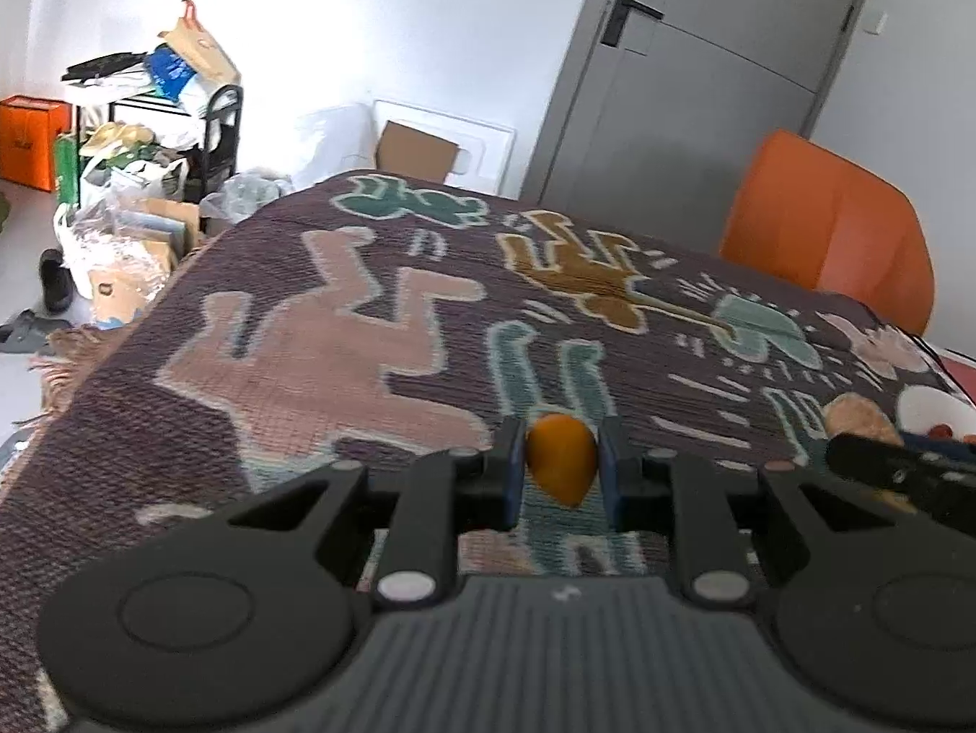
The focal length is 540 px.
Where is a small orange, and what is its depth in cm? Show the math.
Location: (561, 446)
Opposite edges: (541, 489), (582, 422)
Apparent size = sqrt((582 - 541)**2 + (489 - 422)**2) = 79 px
Physical size ~ 2.0 cm
Depth = focal length * physical size / apparent size = 540 * 2.0 / 79 = 13.7 cm
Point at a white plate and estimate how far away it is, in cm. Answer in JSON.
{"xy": [922, 407], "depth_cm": 35.1}
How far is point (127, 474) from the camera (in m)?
0.145
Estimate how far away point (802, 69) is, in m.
1.576
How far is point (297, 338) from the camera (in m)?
0.246
